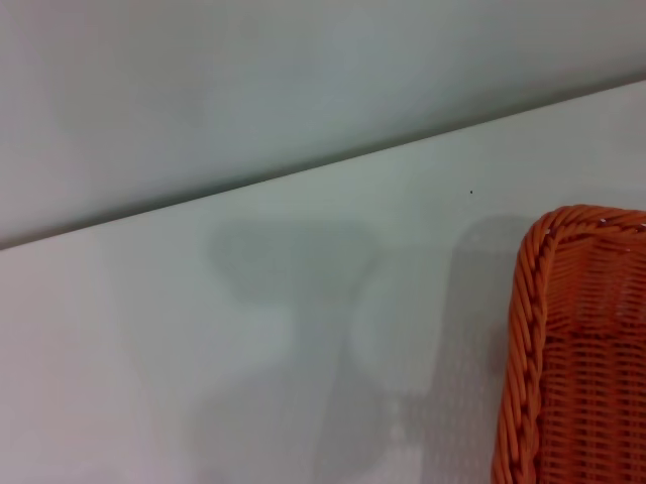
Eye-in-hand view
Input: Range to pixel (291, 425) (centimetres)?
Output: 35.0 centimetres
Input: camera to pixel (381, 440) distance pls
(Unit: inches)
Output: 13.6 inches
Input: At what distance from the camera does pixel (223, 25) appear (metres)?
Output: 0.307 metres
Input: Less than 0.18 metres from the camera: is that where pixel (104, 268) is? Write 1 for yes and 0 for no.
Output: 0
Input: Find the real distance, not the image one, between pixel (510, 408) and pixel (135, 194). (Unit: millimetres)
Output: 273 millimetres
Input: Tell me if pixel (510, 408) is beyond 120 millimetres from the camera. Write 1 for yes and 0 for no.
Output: 1
